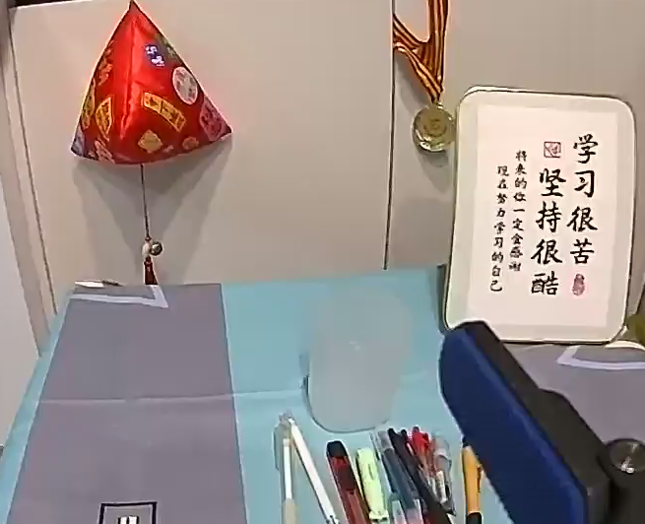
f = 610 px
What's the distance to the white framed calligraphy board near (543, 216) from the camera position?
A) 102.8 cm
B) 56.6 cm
B
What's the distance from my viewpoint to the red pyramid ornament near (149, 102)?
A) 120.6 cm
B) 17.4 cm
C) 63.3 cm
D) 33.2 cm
C
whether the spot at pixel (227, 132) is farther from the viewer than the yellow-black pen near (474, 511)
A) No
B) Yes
B
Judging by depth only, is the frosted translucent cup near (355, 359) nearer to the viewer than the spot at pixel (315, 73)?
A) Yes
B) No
A
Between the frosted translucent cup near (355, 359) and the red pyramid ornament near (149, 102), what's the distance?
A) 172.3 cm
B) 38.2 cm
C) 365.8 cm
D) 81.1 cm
B
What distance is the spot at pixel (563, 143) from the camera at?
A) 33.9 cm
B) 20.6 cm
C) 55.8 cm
C
